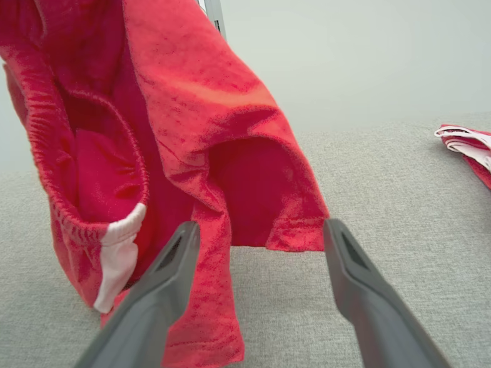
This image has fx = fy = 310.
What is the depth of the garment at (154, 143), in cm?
14.4
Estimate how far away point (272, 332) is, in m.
0.19
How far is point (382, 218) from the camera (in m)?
0.25
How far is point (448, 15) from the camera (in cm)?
57.8
